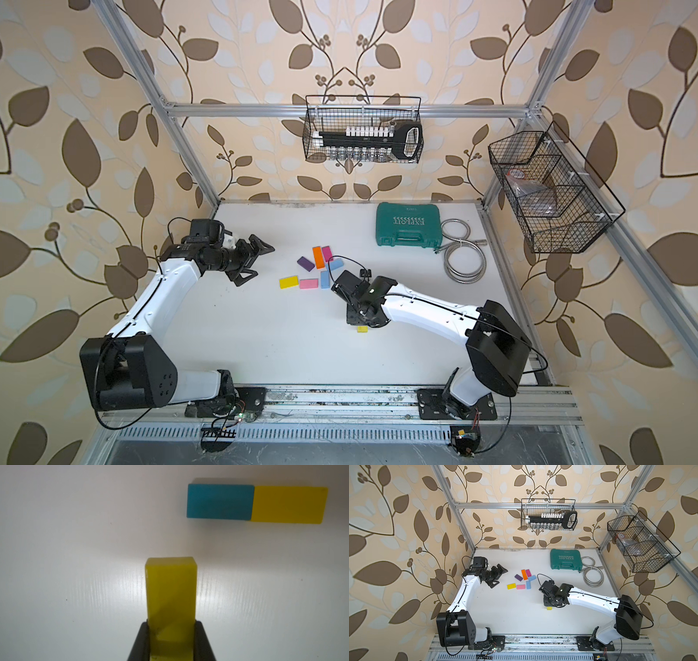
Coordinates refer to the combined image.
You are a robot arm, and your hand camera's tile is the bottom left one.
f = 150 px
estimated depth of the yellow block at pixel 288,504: 5.3 inches
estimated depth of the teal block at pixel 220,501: 5.5 inches
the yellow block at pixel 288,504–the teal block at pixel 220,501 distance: 2.4 inches
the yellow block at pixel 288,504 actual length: 2.4 inches
